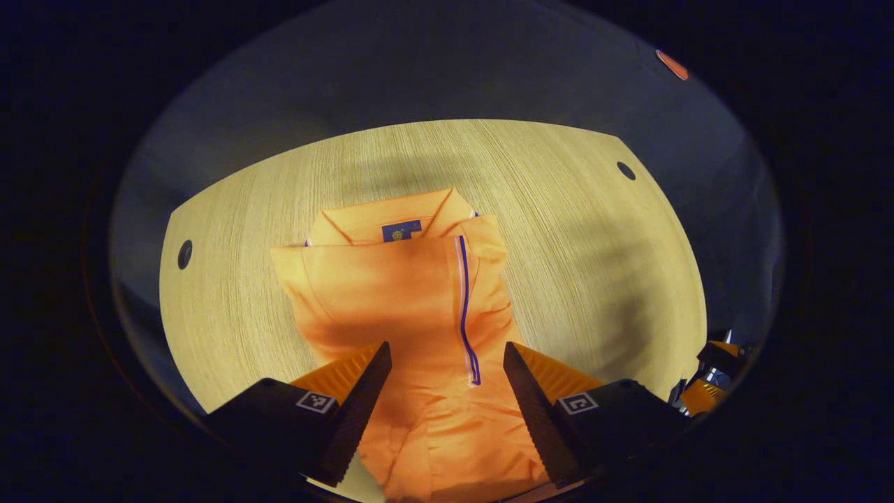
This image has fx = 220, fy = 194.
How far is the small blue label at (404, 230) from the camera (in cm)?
23.1
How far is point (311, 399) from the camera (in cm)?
6.3
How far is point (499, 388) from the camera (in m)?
0.175
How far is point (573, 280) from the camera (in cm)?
23.6
